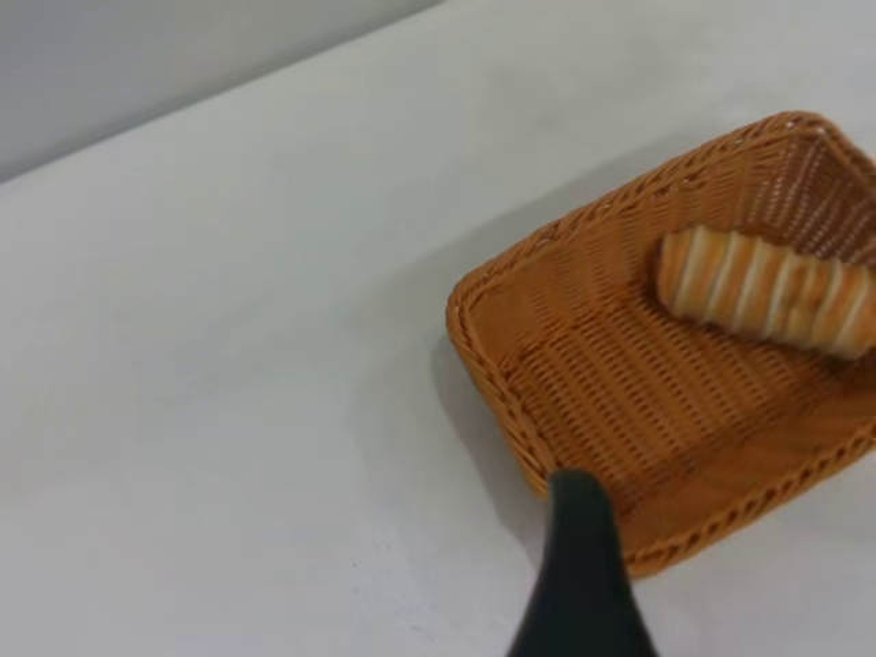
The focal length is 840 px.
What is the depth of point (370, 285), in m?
0.600
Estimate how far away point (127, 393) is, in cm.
56.3
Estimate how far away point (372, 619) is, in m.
0.507
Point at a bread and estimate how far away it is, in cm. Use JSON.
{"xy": [734, 281], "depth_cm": 52.6}
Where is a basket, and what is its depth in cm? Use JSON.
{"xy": [701, 424], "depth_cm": 54.6}
